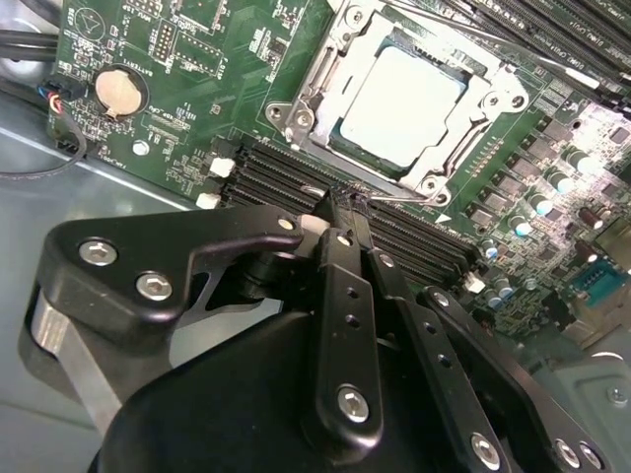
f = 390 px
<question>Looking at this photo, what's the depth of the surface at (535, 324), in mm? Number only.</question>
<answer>244</answer>
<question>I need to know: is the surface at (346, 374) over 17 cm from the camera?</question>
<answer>No.</answer>
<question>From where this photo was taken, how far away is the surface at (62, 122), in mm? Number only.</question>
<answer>184</answer>
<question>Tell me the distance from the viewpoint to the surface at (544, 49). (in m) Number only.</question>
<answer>0.161</answer>
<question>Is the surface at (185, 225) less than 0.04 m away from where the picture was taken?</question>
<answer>No.</answer>
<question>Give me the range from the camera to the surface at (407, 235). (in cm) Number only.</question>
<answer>21.2</answer>
